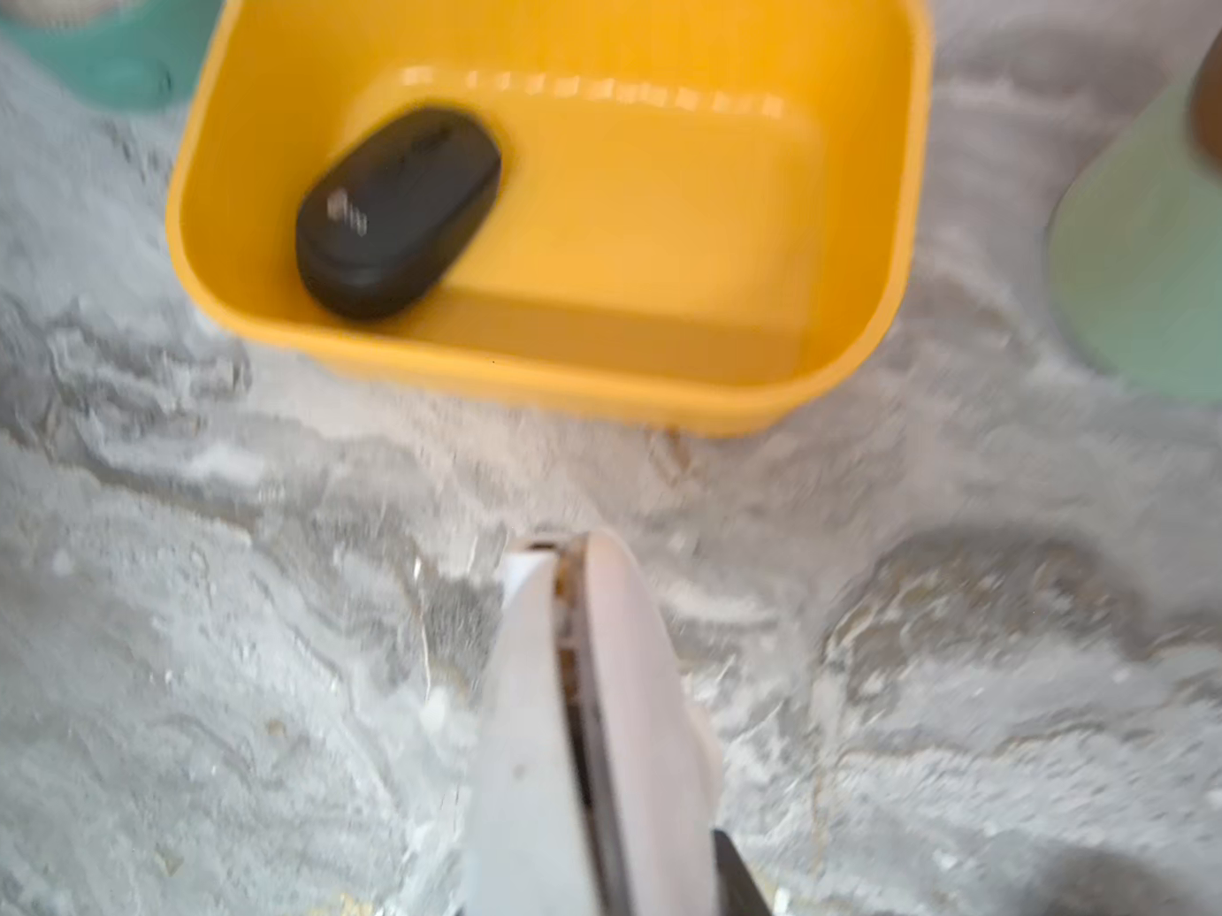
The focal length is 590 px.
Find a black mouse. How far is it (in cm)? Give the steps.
Position in the image: (395, 211)
Opposite edges: (313, 295), (483, 126)
Size in pixels = √((483 − 313)² + (295 − 126)²) = 240 px
Physical size ≈ 9.4 cm
Distance = focal length × physical size / size in pixels = 590 × 9.4 / 240 = 23.1 cm
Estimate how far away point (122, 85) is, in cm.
28.7
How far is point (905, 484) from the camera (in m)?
0.23
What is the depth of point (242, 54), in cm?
20.9
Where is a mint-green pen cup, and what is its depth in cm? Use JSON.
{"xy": [130, 60], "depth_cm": 28.1}
